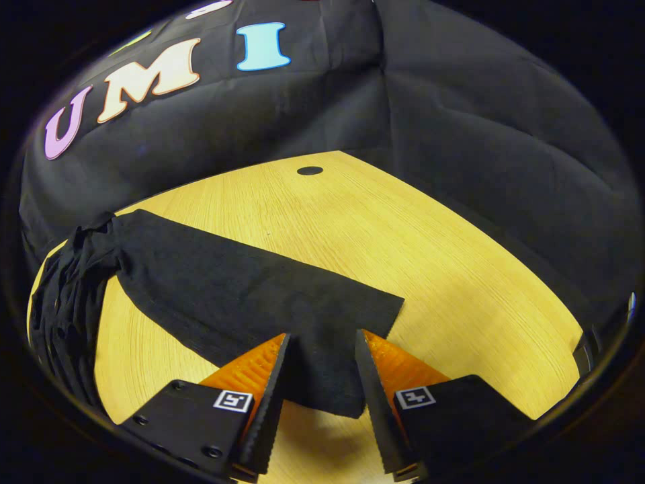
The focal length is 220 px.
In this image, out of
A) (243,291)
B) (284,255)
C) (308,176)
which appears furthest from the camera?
(308,176)

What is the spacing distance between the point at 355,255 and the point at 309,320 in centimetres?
8.6

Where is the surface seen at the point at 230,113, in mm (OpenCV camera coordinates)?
(-260, -434, 507)

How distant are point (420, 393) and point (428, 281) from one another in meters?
0.133

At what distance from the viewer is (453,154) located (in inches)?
20.82

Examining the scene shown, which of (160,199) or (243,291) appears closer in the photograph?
(243,291)

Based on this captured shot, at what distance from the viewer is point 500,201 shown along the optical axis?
44.9cm

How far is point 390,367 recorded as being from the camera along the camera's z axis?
85 mm

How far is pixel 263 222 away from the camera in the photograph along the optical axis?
0.266 meters

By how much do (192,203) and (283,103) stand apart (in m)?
0.459

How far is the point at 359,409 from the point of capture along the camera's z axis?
0.307 feet

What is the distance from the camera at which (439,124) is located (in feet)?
1.687

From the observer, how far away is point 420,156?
2.102 ft

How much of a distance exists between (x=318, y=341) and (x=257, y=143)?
0.656 metres

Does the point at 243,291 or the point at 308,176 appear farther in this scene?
the point at 308,176

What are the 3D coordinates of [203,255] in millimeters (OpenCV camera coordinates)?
(-133, 14, 221)

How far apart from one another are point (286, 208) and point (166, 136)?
53.9 cm

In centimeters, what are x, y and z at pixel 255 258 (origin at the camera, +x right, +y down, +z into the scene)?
(-6.6, 1.7, 21.2)

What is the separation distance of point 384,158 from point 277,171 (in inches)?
20.59

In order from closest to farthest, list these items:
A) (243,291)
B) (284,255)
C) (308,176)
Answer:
(243,291) < (284,255) < (308,176)

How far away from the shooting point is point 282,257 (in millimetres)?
210

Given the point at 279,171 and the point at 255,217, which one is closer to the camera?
the point at 255,217

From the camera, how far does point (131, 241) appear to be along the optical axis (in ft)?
0.843
